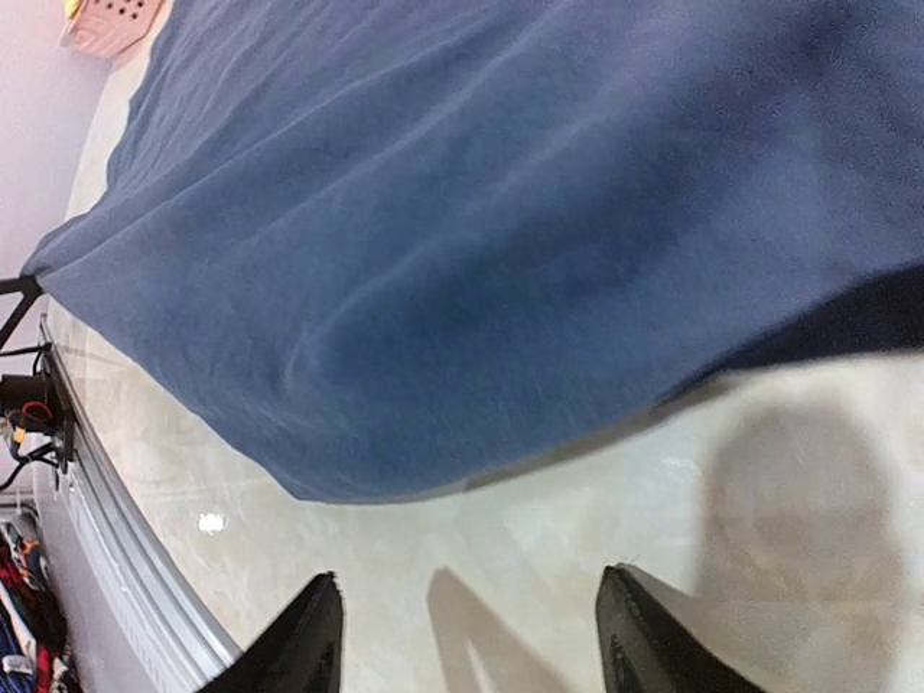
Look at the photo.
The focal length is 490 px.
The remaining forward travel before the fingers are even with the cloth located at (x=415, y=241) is 6 centimeters.
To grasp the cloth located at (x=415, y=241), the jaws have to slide left.
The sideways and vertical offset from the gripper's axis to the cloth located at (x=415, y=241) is 1 centimeter left and 6 centimeters up.
